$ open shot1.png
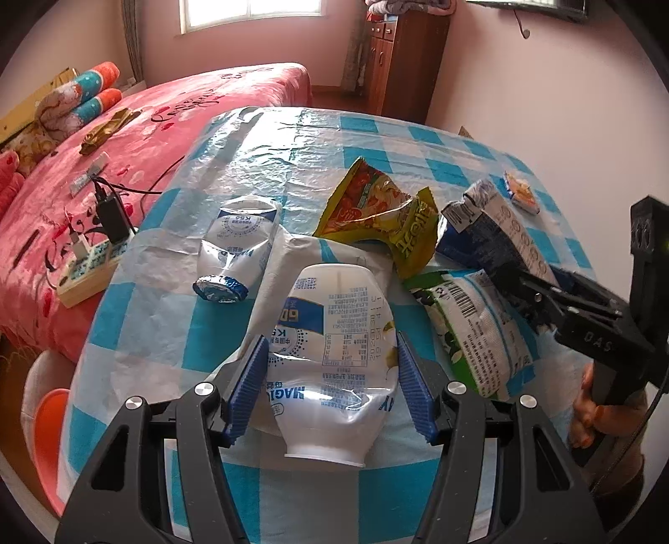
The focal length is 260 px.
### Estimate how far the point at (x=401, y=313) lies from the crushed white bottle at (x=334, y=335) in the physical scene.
Roughly 8.2 cm.

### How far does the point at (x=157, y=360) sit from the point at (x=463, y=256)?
Roughly 24.8 cm.

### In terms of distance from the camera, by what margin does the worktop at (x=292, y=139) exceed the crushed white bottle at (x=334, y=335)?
Roughly 19.2 cm.

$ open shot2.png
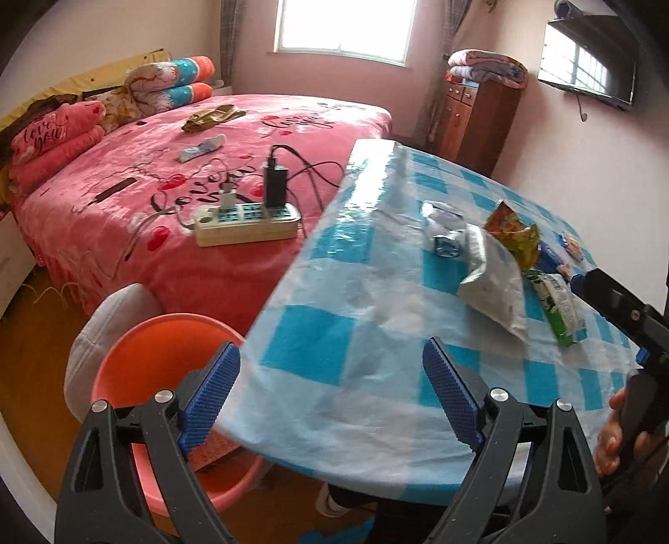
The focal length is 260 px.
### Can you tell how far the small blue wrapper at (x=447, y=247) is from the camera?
Roughly 24.6 cm.

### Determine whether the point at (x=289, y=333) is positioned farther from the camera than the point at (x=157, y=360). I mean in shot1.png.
Nope.

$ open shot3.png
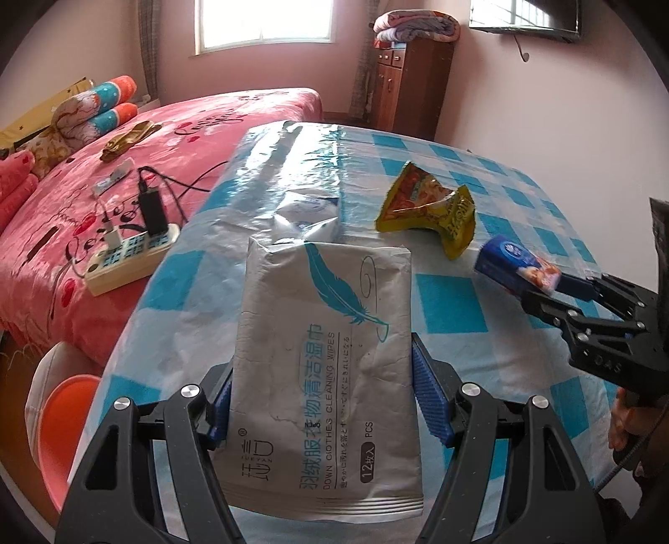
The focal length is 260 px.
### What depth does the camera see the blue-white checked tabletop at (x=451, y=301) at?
Roughly 18.6 cm.

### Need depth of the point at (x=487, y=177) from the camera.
Roughly 37.1 cm.

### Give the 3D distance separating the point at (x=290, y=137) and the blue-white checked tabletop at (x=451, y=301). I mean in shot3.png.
Roughly 33.7 cm.

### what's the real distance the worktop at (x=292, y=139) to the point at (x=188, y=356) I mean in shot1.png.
Roughly 28.6 cm.

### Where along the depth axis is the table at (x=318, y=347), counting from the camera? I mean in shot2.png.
Roughly 17.0 cm.

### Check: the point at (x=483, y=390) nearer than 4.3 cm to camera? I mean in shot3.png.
Nope.

